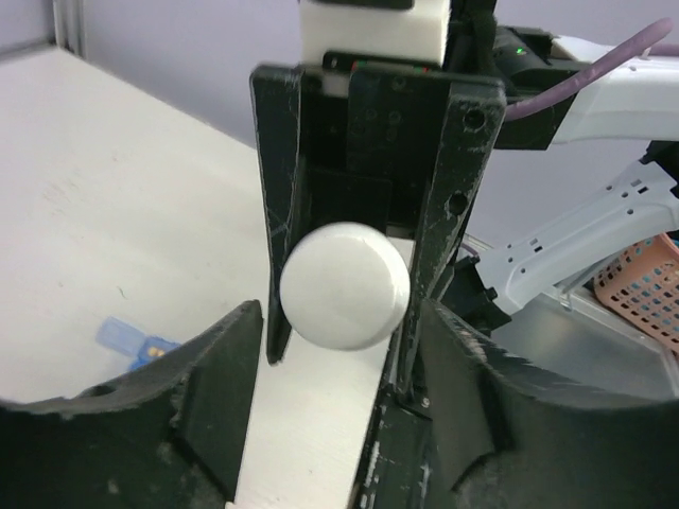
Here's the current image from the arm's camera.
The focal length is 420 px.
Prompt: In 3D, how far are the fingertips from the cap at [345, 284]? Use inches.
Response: About 0.7 in.

